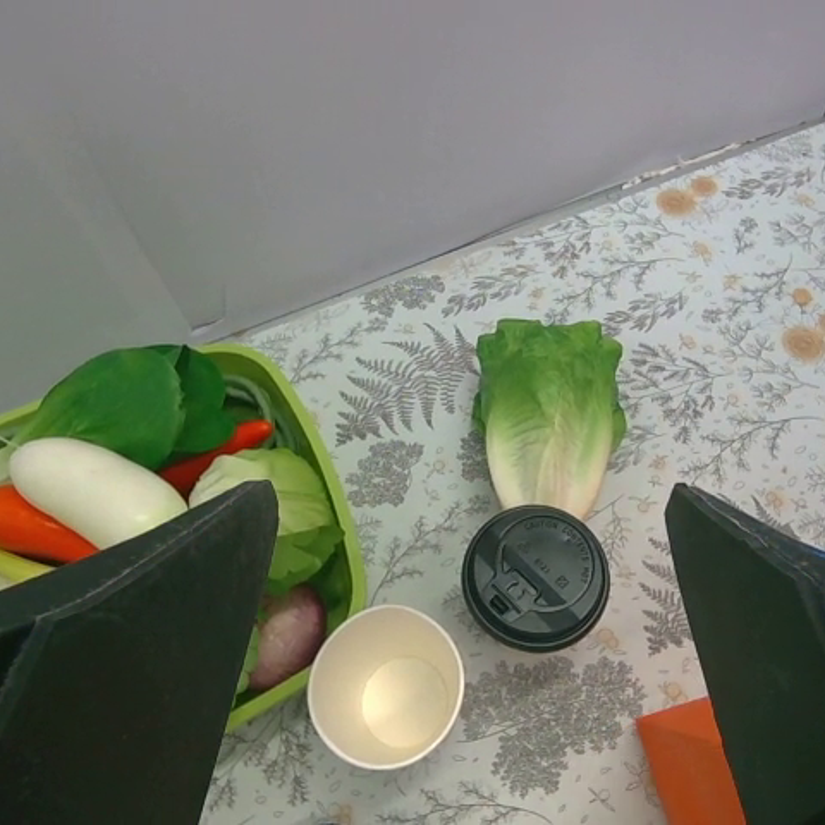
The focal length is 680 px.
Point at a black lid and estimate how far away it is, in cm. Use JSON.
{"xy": [535, 571], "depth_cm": 40.4}
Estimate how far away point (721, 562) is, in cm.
11.9
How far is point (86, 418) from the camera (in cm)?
45.4
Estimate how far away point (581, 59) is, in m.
0.576
